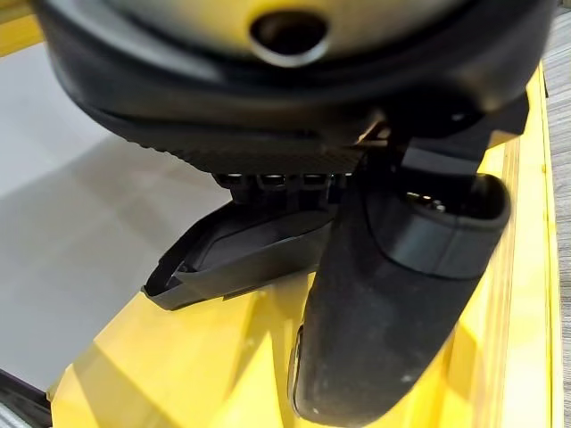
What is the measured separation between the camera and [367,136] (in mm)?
61

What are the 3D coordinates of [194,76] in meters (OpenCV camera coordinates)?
(-0.019, -0.027, 0.049)

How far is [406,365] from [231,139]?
70 millimetres

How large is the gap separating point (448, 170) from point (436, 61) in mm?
21

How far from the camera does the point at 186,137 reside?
0.061 meters

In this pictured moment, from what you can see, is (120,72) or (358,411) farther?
(358,411)

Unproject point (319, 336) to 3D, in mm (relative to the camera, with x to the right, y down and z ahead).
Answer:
(6, 31, 76)

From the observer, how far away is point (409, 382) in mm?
72

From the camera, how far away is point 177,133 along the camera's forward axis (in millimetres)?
61

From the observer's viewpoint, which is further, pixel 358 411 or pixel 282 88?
pixel 358 411

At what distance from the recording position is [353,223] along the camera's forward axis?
0.065 m

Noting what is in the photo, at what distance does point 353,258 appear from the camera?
2.56 inches

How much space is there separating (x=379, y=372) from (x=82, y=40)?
0.312ft

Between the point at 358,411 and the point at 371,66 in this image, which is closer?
the point at 371,66

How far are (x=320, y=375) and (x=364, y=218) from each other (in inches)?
1.92

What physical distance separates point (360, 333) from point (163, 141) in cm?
6.7

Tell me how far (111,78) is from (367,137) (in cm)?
5.2

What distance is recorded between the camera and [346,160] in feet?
0.236

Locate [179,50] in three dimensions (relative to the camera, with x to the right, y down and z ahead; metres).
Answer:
(-0.021, -0.030, 0.047)

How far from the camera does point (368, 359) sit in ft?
0.234

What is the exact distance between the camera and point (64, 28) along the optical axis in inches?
1.73
